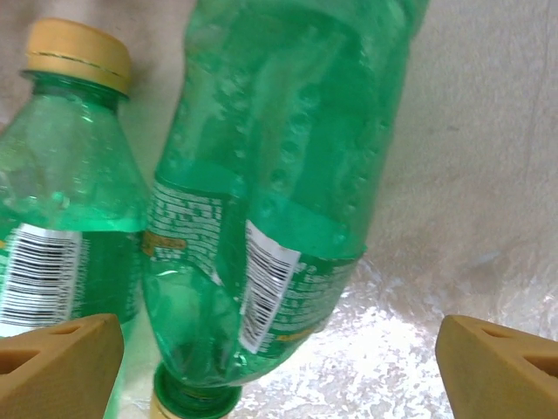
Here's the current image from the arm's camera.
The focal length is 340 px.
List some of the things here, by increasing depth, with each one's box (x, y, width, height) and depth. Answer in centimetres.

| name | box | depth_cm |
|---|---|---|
| green plastic bottle | [144, 0, 283, 417] | 7.9 |
| green plastic bottle | [0, 18, 147, 320] | 10.1 |

